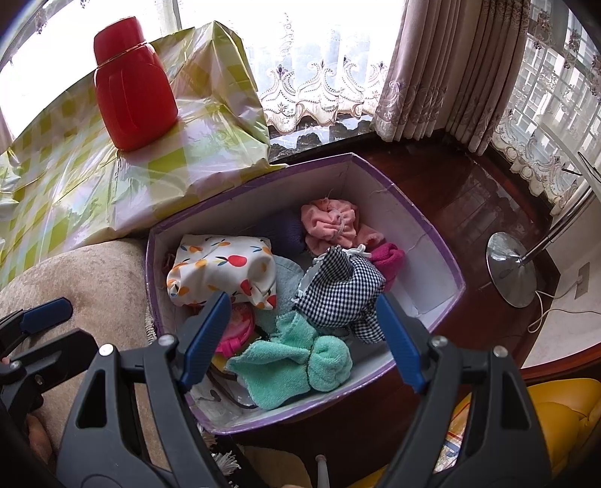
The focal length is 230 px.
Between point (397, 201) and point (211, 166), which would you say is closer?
point (211, 166)

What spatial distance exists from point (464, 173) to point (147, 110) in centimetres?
169.5

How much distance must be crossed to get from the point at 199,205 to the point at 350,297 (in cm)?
20.2

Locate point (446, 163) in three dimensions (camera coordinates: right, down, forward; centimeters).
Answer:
(96.6, -47.1, 129.7)

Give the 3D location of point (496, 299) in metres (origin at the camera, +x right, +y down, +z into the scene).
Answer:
(0.935, 0.319, 0.797)

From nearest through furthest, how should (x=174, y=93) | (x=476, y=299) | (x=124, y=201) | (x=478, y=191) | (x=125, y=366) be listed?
(x=125, y=366), (x=124, y=201), (x=174, y=93), (x=476, y=299), (x=478, y=191)

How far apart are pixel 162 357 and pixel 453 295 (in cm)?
27.6

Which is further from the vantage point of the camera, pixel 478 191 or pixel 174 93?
pixel 478 191

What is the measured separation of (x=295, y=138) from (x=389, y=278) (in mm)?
1016

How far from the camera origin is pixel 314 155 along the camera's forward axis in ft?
3.765

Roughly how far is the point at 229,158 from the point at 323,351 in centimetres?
23.6

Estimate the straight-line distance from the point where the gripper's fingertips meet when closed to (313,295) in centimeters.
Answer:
9.5

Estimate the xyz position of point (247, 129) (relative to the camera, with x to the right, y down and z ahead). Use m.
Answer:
(-0.080, -0.150, 0.302)

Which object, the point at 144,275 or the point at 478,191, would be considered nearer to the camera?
the point at 144,275

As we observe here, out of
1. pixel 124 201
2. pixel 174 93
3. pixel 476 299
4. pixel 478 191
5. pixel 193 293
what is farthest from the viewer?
pixel 478 191

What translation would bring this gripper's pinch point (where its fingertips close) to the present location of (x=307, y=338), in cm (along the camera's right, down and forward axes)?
(0.3, 6.0, 6.8)

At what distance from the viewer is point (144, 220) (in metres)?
0.222

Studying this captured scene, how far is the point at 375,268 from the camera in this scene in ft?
0.840

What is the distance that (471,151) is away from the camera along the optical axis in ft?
4.020

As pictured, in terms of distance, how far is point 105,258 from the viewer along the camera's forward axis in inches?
6.70

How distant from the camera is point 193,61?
329 mm

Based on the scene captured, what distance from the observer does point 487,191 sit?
4.012 feet

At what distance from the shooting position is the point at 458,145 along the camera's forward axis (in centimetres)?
133.1

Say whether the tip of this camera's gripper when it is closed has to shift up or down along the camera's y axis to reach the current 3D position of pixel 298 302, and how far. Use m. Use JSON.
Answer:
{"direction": "down", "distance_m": 0.029}

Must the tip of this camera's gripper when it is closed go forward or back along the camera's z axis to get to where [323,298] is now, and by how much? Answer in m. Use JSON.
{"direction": "forward", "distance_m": 0.093}

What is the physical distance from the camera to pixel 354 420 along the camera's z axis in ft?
1.988

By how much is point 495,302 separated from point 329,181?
42.29 inches
